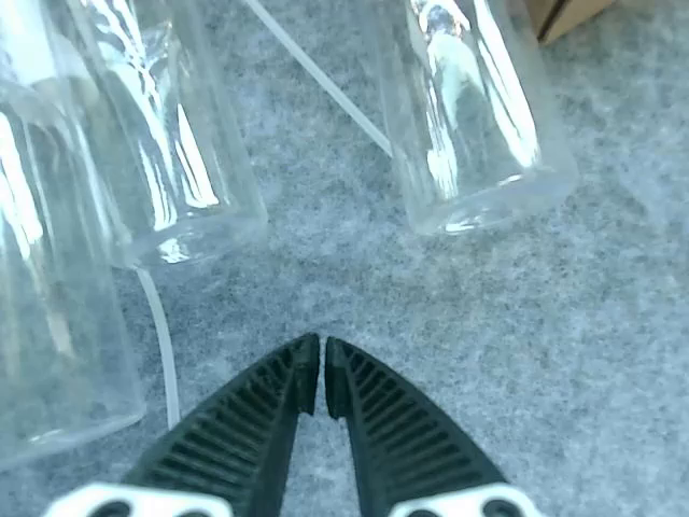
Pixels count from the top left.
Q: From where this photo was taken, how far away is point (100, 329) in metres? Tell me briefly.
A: Point (100, 329) has a depth from the camera of 0.142 meters.
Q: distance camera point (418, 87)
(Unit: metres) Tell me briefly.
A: In this image, the depth of point (418, 87) is roughly 0.149 meters.
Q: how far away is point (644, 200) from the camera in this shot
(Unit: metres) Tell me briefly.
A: Measured from the camera, point (644, 200) is 0.141 meters away.
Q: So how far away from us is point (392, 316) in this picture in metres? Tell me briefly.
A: Point (392, 316) appears at a camera distance of 0.139 meters.
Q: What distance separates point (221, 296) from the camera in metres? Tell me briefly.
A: The depth of point (221, 296) is 0.142 meters.
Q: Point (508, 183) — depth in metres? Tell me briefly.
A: Along the camera's viewing axis, point (508, 183) is 0.143 meters out.
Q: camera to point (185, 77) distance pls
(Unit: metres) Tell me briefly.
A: The camera sees point (185, 77) at a depth of 0.151 meters.
